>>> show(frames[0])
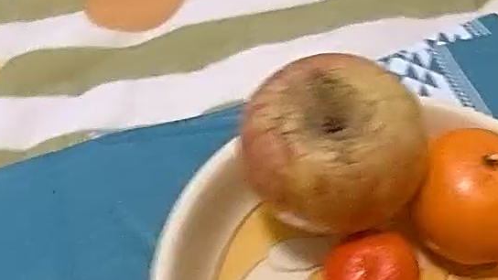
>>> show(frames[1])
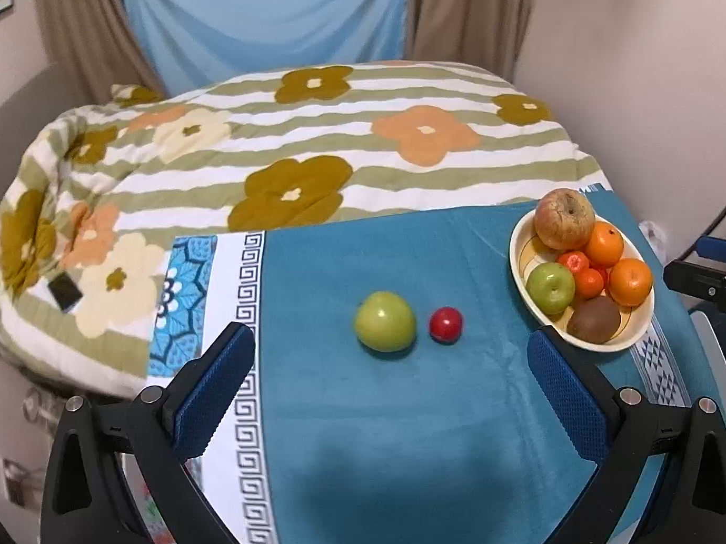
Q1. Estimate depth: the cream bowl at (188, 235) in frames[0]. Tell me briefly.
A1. The cream bowl at (188, 235) in frames[0] sits about 219 mm away.

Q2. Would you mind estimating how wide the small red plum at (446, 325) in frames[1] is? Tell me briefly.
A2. 31 mm wide.

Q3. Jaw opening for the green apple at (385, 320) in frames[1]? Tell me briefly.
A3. It's about 53 mm across.

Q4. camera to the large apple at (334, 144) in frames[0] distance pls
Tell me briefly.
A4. It's 193 mm away.

